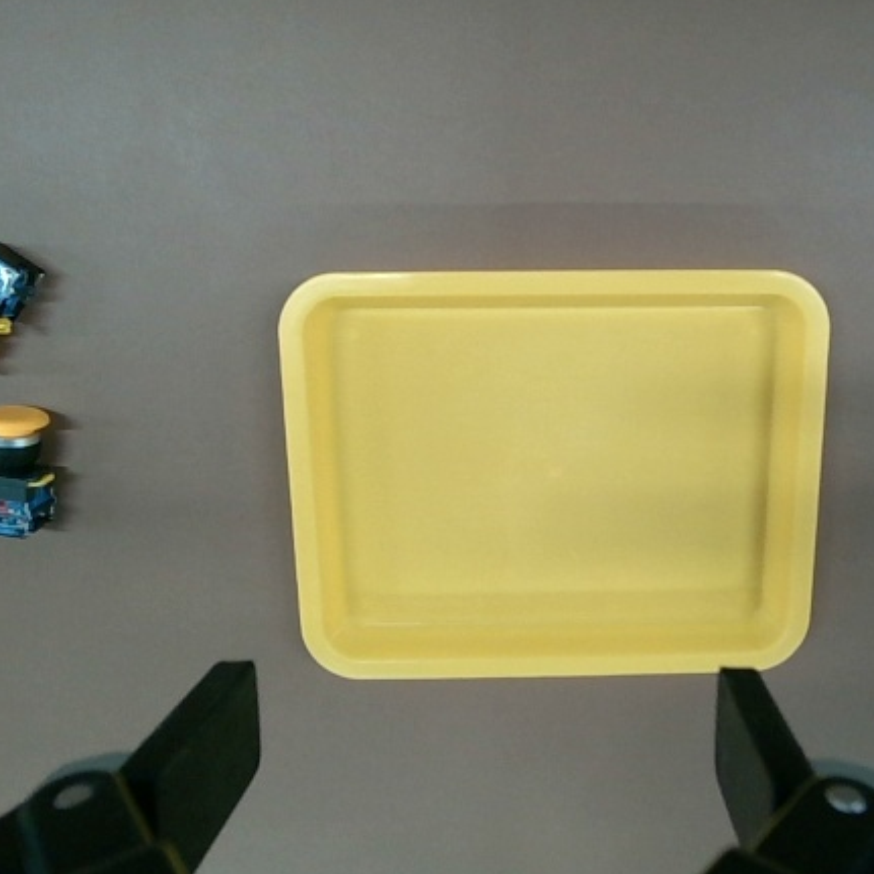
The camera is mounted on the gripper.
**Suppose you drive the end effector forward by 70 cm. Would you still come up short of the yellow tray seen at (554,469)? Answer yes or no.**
No.

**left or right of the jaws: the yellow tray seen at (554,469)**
Right, that's it.

